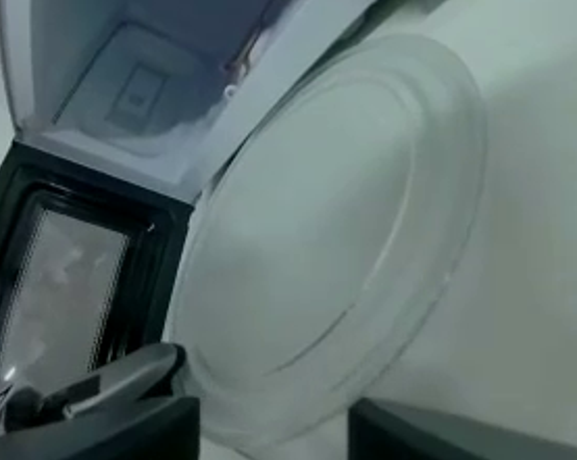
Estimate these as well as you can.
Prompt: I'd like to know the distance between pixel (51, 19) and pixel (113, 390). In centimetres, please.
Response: Close to 29.9cm.

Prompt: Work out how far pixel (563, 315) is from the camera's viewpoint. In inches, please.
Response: 2.7in or so.

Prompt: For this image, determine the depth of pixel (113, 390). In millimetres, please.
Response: Somewhere near 156mm.

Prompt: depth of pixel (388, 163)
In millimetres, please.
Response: Roughly 140mm from the viewpoint.

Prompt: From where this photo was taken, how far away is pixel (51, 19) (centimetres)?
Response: Its depth is about 20.2cm.

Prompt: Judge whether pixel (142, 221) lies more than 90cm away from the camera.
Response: no

